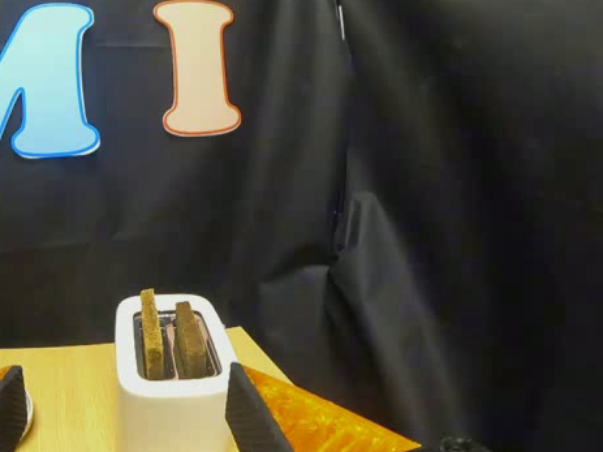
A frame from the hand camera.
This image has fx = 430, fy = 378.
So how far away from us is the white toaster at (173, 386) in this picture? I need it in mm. 349 mm
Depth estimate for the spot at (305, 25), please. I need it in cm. 88.9 cm
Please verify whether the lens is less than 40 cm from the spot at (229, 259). no
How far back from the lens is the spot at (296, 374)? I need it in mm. 938 mm
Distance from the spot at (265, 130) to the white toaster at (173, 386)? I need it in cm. 64.8 cm
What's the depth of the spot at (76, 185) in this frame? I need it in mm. 635 mm
